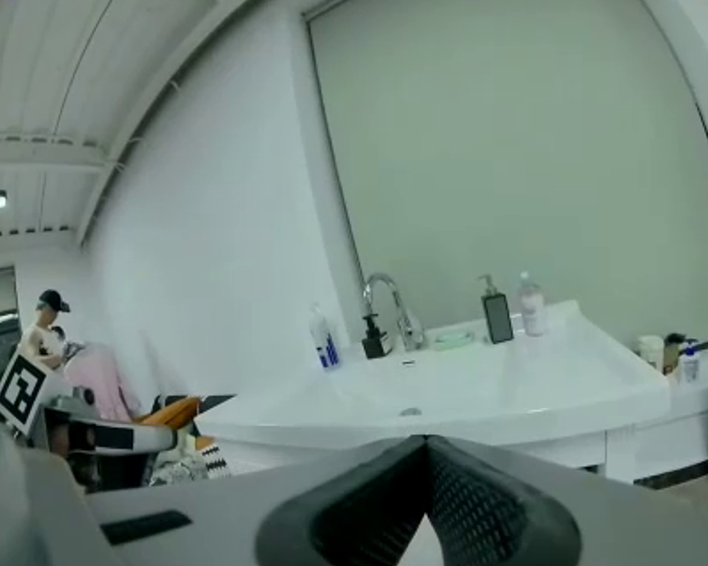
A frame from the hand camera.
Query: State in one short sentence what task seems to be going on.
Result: A gripper is facing a bathroom sink, perhaps to handle or tidy the items on it, but the exact task isn't clear.
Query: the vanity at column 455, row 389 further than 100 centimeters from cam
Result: No
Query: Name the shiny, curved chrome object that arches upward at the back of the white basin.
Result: A faucet
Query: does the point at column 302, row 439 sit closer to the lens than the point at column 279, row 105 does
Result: Yes
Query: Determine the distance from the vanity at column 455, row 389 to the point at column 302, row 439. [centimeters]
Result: 29.5 centimeters
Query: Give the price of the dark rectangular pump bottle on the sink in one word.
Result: Unknown; the photo can't show its price.
